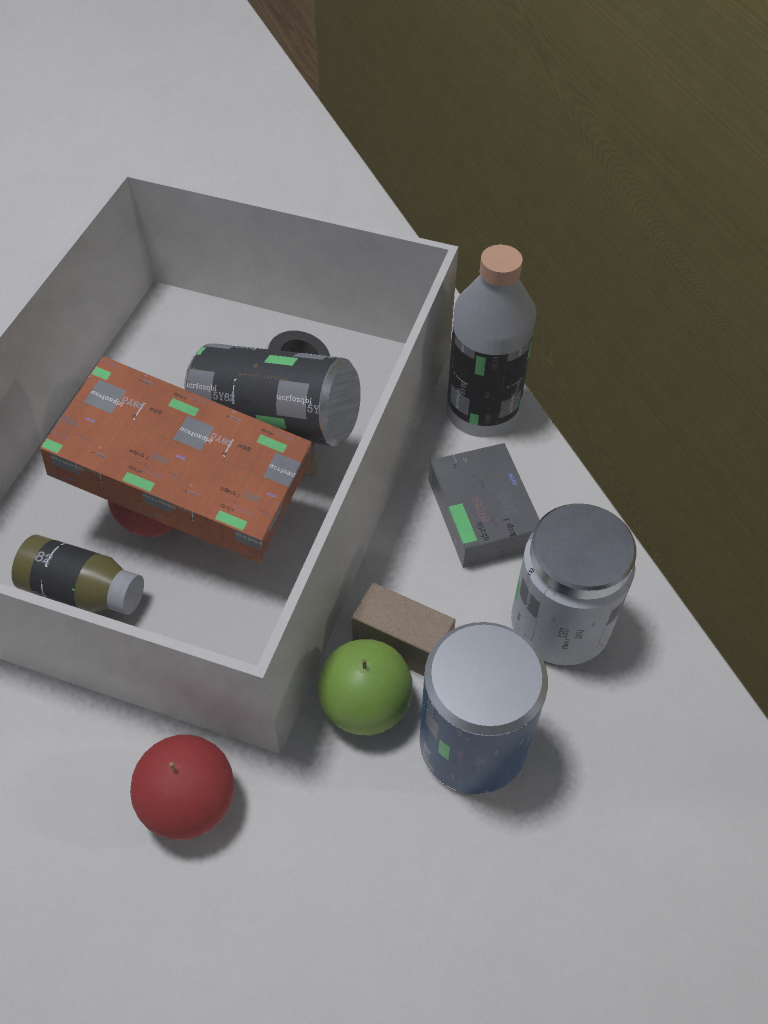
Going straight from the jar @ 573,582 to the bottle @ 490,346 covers 21 centimetres.
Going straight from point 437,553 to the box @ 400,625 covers 10 centimetres.
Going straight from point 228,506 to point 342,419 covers 11 centimetres.
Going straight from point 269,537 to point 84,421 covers 15 centimetres.
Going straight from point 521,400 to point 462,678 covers 32 centimetres.
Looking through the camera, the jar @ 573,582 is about 62 centimetres away.
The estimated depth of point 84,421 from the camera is 69 centimetres.
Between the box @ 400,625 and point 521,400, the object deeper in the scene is point 521,400.
